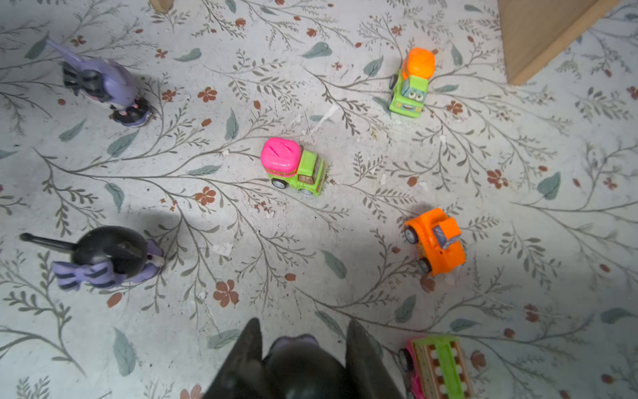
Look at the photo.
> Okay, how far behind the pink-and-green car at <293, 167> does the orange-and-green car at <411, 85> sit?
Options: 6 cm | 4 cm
4 cm
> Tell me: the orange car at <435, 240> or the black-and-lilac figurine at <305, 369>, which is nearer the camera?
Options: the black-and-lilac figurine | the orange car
the black-and-lilac figurine
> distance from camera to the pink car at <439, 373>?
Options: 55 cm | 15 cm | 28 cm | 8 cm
15 cm
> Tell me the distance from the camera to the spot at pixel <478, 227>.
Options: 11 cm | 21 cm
21 cm
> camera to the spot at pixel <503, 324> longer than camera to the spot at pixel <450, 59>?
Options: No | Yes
No
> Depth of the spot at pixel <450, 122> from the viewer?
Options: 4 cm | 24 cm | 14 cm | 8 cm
24 cm
